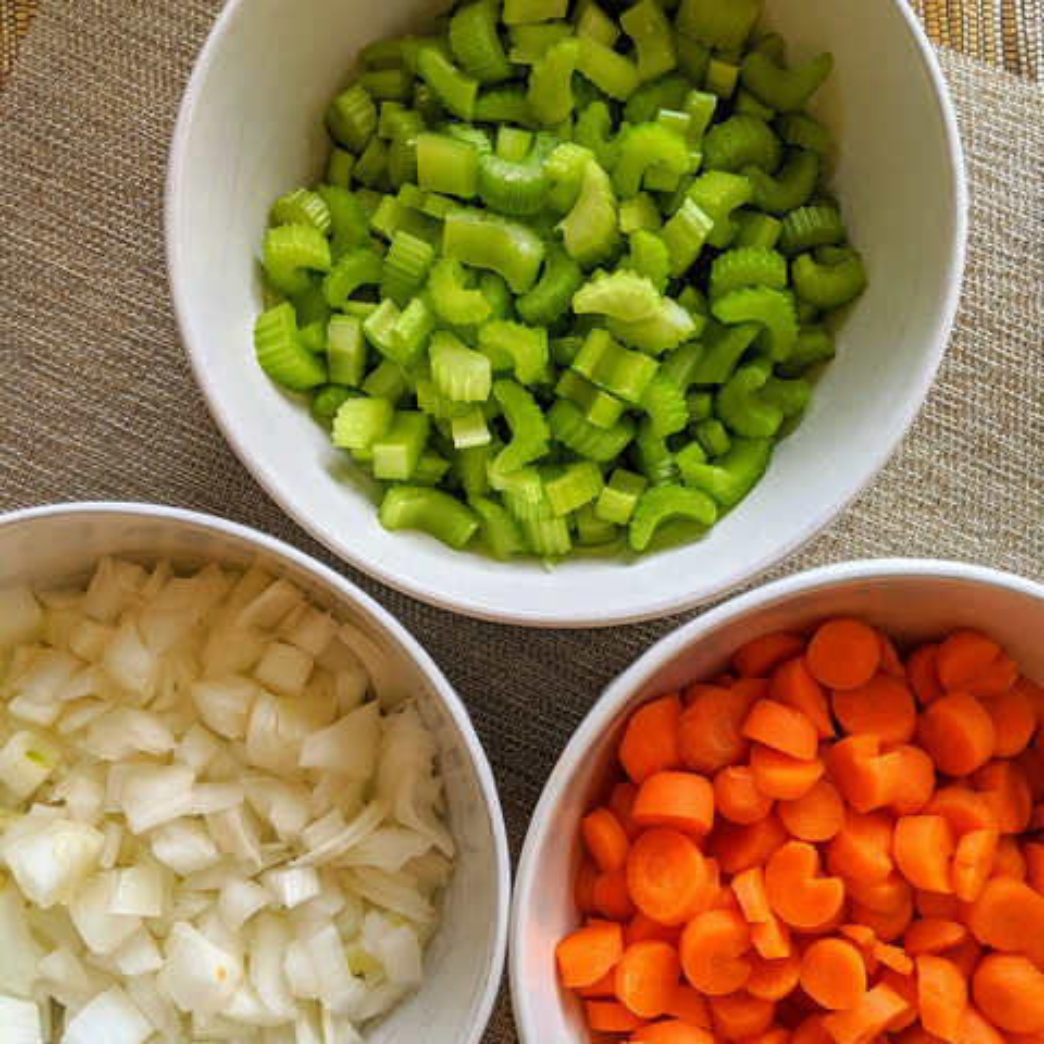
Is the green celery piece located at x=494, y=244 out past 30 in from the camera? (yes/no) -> no
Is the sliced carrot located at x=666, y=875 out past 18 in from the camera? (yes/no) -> no
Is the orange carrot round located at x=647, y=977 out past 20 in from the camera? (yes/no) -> no
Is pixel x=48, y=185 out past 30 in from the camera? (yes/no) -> no
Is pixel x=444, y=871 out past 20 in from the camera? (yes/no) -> no
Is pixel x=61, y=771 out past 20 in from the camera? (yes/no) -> no
